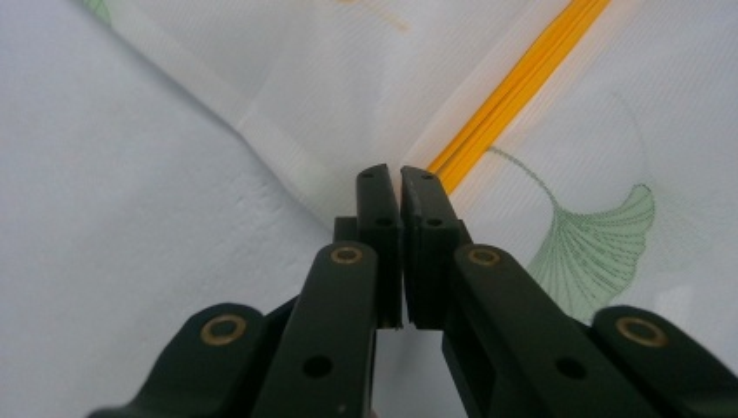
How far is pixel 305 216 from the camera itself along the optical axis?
129 millimetres

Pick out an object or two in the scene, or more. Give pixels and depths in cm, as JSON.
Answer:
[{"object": "orange teeth", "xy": [512, 89], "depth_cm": 13.5}]

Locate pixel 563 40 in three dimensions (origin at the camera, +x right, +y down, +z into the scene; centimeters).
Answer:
(7.0, -6.1, 13.6)

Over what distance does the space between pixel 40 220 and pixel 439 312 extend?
134 mm

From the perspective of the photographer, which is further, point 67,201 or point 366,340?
point 67,201

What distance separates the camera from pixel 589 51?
0.135 m

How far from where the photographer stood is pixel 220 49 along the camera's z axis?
0.443 feet

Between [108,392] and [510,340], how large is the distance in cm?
12.6

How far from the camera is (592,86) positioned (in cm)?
13.5

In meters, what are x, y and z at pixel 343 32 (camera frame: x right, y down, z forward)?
(-0.009, -0.064, 0.135)

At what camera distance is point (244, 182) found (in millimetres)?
131

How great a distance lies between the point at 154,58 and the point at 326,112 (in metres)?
0.065

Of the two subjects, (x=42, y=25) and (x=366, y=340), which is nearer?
(x=366, y=340)

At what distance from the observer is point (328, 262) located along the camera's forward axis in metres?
0.073

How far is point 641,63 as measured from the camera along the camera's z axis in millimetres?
133

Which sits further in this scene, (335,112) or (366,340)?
(335,112)

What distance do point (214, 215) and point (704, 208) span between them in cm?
16.4

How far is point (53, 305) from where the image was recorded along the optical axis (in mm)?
120
